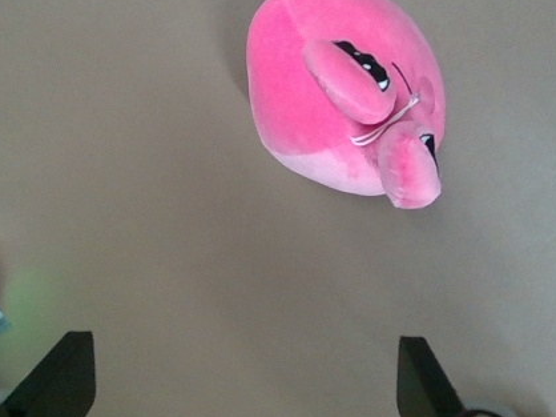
Q: What move do the gripper fingers need, in their own frame, to reach the pink toy? Report lengths in millimetres. Positive means right and up and forward.
A: 47, 106, 134
